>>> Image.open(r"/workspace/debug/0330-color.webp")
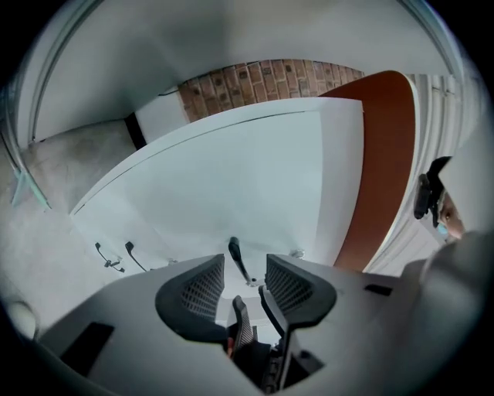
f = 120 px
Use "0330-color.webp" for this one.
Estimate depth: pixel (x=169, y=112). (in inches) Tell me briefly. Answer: Maybe 18.4 in.
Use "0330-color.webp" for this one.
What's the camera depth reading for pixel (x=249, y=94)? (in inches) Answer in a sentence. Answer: I'd say 18.7 in.
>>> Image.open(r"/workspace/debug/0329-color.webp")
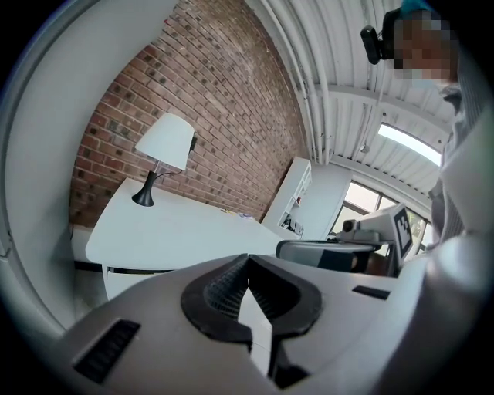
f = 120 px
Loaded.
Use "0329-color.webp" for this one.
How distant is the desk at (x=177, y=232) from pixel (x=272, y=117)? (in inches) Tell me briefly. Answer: approx 56.5 in
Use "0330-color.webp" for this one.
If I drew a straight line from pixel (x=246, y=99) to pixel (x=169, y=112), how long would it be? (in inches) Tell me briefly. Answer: Best guess: 16.1 in.
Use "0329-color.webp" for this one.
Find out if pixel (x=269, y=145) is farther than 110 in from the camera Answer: no
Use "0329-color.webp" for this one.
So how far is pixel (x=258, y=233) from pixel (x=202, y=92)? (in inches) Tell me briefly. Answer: Close to 44.2 in.
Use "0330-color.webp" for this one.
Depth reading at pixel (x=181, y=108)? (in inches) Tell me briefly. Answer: Roughly 18.6 in.
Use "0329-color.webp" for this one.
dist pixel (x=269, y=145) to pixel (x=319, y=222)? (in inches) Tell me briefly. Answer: roughly 88.3 in
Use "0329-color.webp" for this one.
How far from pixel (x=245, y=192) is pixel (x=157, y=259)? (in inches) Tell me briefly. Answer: Roughly 46.8 in.
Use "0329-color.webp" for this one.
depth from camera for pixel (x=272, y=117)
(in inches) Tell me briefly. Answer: Close to 47.3 in.
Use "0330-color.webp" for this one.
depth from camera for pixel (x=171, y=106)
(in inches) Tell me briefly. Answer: Roughly 17.8 in from the viewpoint.
